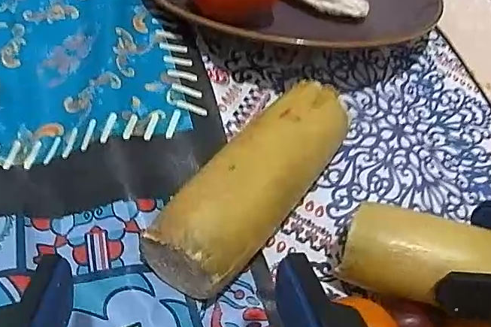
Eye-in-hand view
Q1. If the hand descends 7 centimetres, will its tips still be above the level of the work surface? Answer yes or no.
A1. No.

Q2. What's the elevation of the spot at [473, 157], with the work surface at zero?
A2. 0.0 centimetres.

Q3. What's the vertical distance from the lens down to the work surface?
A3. 17.1 centimetres.

